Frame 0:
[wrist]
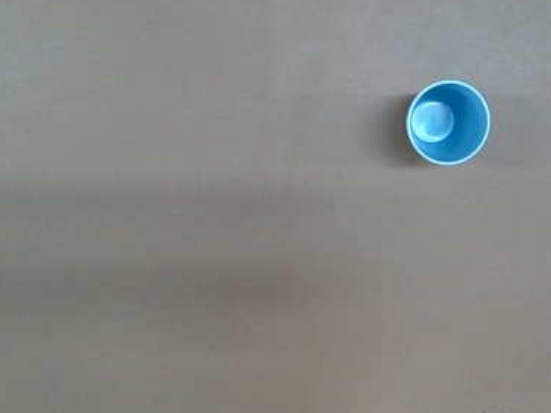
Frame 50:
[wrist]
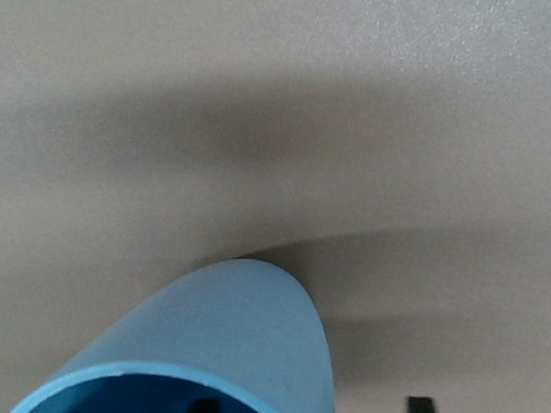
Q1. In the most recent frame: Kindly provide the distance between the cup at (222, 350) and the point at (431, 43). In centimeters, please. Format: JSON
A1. {"answer_cm": 12.6}

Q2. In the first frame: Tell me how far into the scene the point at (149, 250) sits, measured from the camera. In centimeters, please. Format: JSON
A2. {"answer_cm": 69.5}

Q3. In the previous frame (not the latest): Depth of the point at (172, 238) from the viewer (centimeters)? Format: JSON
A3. {"answer_cm": 68.9}

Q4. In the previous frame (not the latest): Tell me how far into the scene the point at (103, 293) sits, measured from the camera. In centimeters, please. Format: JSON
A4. {"answer_cm": 71.3}

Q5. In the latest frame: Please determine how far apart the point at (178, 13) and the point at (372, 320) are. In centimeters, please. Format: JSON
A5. {"answer_cm": 13.3}

